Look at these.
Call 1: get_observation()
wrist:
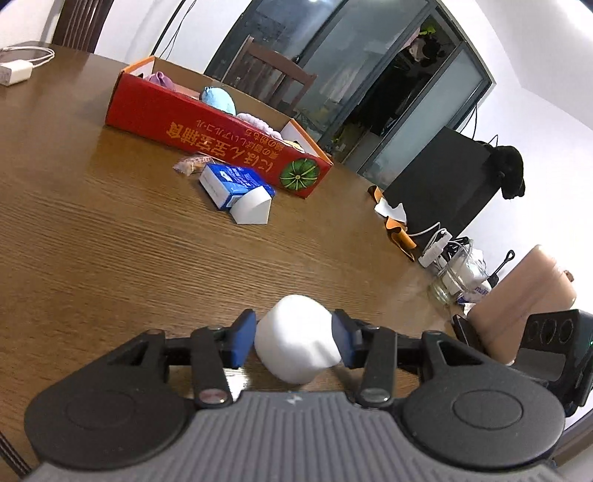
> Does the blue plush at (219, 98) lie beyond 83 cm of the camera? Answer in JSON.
{"answer": false}
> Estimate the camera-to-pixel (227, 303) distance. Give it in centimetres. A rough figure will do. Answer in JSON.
{"answer_cm": 19}
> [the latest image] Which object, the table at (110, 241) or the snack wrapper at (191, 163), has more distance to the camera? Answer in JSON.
{"answer": "snack wrapper"}
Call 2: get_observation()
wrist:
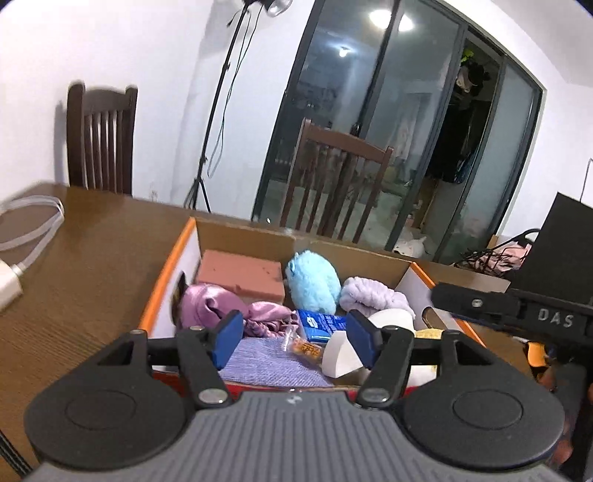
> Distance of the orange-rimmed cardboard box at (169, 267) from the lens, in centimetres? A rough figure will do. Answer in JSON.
{"answer_cm": 22}
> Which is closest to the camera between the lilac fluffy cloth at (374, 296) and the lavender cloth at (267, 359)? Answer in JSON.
{"answer": "lavender cloth"}
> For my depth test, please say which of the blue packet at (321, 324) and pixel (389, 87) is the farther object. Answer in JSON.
{"answer": "pixel (389, 87)"}
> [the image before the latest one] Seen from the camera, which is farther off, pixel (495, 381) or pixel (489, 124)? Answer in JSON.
{"answer": "pixel (489, 124)"}
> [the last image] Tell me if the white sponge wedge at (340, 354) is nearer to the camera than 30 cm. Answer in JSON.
{"answer": true}
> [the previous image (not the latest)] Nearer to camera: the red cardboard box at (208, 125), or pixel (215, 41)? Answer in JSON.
{"answer": "red cardboard box at (208, 125)"}
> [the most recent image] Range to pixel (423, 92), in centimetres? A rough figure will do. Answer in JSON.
{"answer_cm": 169}
